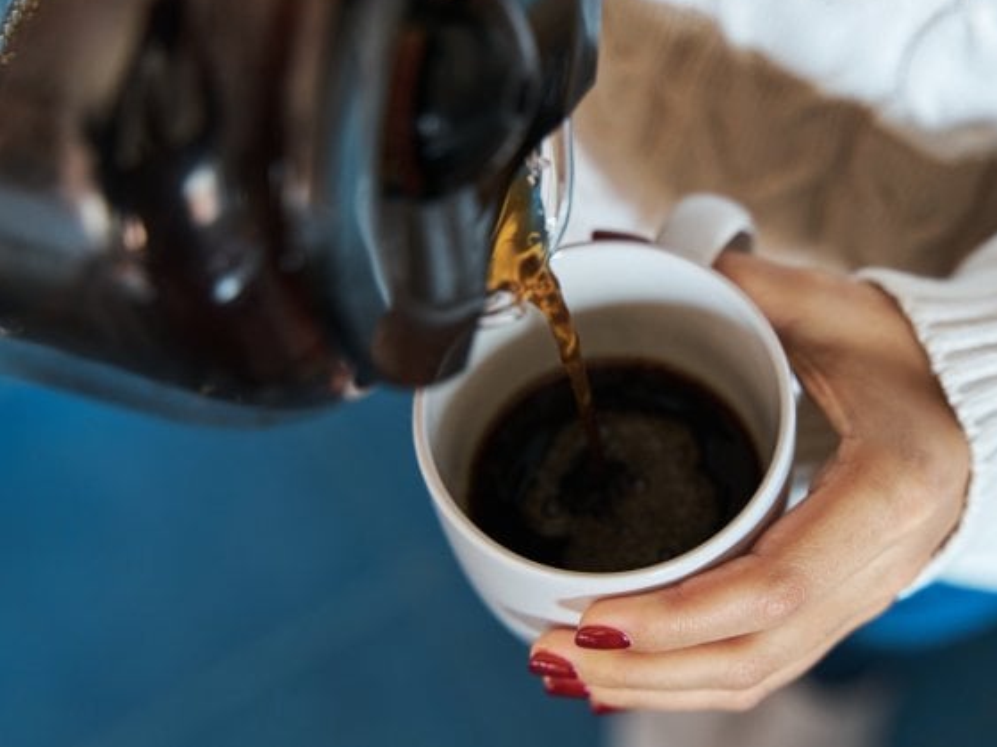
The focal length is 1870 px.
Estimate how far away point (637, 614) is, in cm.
39.3
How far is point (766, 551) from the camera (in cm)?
41.1
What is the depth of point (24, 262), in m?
0.313
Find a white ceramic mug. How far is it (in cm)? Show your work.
Position in the image: (625, 328)
Edges: (468, 574), (749, 218)
Size in pixels = √((749 − 468)² + (574 − 218)²) = 454 px
True size ≈ 10.8 cm
Distance = focal length × true size / size in pixels = 1870 × 10.8 / 454 = 44.5 cm
